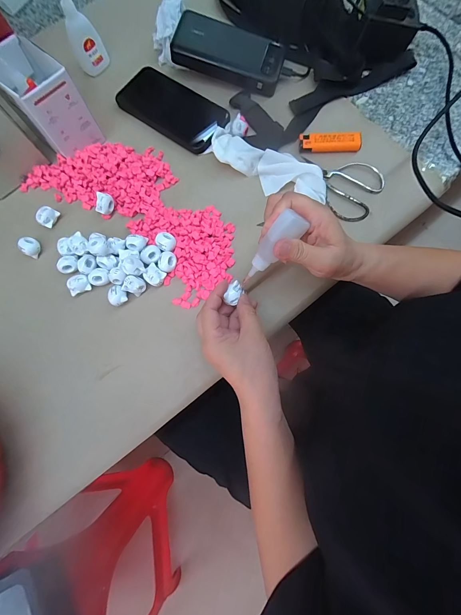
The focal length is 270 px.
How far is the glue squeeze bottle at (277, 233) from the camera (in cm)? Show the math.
Edge pixels: (243, 284), (307, 220)
Real size ≈ 8.8 cm
Size in the image = √((307 - 243)² + (284 - 220)²) = 91 px
Depth = focal length · real size / size in the image = 270 · 8.8 / 91 = 26.1 cm
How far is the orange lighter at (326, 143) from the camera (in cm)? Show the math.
Edge pixels: (299, 143), (362, 142)
Real size ≈ 8.5 cm
Size in the image = √((362 - 299)² + (143 - 142)²) = 63 px
Depth = focal length · real size / size in the image = 270 · 8.5 / 63 = 36.4 cm
